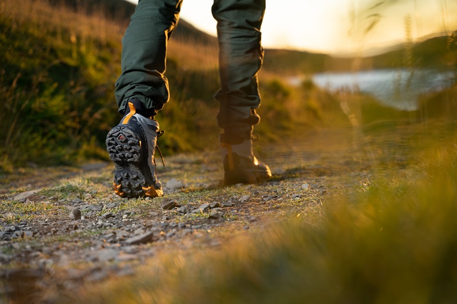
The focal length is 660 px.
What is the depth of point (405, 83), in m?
1.340
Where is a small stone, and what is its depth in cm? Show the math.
Location: (140, 238)
Opposite edges: (127, 242), (152, 234)
Apparent size = √((152 − 127)² + (242 − 234)²) = 26 px
Physical size ≈ 5.5 cm
Depth = focal length × physical size ÷ apparent size = 660 × 5.5 ÷ 26 = 139.6 cm
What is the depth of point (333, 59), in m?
1.342
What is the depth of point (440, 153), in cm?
129.8
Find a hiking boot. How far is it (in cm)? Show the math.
Location: (135, 154)
Opposite edges: (131, 101), (137, 197)
Apparent size = √((137 − 131)² + (197 − 101)²) = 96 px
Physical size ≈ 25.0 cm
Depth = focal length × physical size ÷ apparent size = 660 × 25.0 ÷ 96 = 171.9 cm
